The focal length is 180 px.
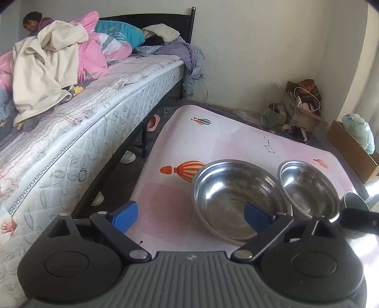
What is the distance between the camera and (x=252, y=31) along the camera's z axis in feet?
4.063

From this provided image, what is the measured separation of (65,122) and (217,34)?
1.569m

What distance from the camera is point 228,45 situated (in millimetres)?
1382

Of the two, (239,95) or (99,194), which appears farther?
(239,95)

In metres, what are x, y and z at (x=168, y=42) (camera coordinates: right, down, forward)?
(-0.185, -1.018, 1.250)

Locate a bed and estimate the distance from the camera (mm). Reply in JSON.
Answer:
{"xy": [83, 113], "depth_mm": 399}

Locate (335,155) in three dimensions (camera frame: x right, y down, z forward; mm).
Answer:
(786, -37, 722)

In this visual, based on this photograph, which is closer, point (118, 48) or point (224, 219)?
point (224, 219)

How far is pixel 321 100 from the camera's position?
1236mm

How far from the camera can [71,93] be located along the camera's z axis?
0.470 m

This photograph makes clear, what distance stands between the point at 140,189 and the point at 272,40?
174.4 cm

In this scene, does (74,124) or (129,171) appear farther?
(129,171)

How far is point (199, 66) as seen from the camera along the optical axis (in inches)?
50.65

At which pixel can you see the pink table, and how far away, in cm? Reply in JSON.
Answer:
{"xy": [212, 142], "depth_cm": 42.6}

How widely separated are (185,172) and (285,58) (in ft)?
5.560

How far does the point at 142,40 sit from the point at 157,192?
138.9 centimetres

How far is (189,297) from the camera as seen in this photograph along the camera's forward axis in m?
0.040

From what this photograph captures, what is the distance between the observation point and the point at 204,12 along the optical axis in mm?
1198

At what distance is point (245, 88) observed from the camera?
5.291 ft
